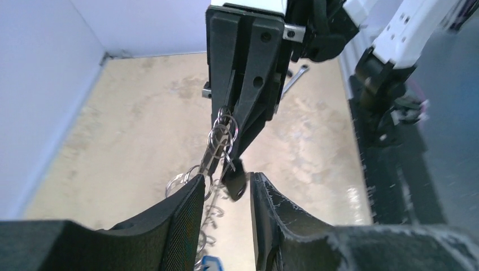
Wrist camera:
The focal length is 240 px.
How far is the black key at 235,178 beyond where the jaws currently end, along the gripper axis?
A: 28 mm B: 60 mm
A
